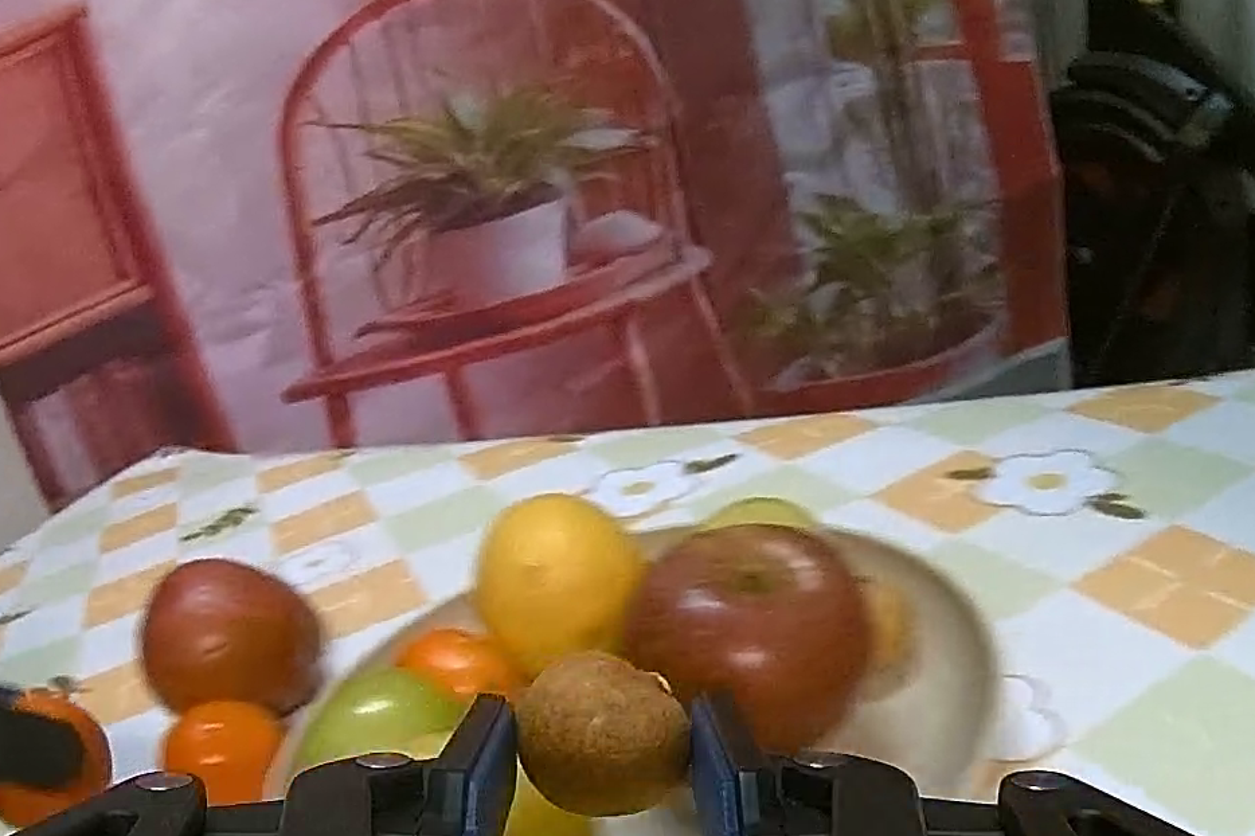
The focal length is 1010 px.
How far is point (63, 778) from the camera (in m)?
0.20
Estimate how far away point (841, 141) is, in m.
1.06
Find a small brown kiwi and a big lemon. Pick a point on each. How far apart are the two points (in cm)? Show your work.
Small brown kiwi: pixel (599, 731), depth: about 13.4 cm
Big lemon: pixel (555, 562), depth: about 28.7 cm
Gap across the image: about 1.8 cm
Depth gap = 28.7 - 13.4 = 15.3 cm
Total distance = sqrt(gap across the image^2 + depth gap^2) = sqrt(1.8^2 + 15.3^2) = 15.4 cm
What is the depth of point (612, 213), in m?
1.01
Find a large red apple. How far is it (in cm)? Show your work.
Location: (757, 610)
Edge pixels: (656, 560), (859, 683)
Apparent span = sqrt((859 - 656)^2 + (683 - 560)^2) = 237 px
True span: about 5.7 cm
Distance from the camera = focal length * true span / apparent span = 1010 * 5.7 / 237 = 24.3 cm
